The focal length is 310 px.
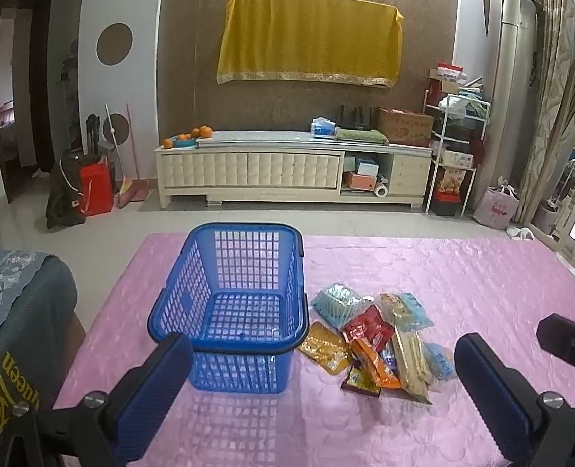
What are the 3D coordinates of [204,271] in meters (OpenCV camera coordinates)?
(-0.139, 0.063, 0.503)

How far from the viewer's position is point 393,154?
65.63 inches

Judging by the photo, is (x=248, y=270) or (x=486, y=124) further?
(x=486, y=124)

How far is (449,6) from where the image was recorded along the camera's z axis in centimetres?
144.6

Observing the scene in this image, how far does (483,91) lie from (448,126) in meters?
0.42

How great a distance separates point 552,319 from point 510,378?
0.08 m

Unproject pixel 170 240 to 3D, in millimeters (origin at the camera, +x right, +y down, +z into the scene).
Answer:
(-256, 13, 643)

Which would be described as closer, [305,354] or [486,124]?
[305,354]

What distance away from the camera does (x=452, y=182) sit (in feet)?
5.52

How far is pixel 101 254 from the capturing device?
1.32 meters

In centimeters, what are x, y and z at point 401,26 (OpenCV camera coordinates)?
(64.6, -127.3, 148.2)

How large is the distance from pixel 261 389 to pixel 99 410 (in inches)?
12.72

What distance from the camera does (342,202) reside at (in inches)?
72.07

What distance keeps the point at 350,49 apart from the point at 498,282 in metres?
1.60

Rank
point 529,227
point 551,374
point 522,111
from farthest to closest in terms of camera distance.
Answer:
point 529,227 → point 522,111 → point 551,374

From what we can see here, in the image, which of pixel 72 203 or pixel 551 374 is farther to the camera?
pixel 72 203

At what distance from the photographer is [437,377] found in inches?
13.99

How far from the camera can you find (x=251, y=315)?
1.612 feet

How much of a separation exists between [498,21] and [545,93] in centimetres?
55.0

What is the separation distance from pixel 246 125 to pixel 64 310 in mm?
1595

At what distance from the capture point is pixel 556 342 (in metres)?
0.10

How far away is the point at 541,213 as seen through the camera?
5.429 feet

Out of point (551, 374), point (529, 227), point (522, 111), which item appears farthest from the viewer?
point (529, 227)
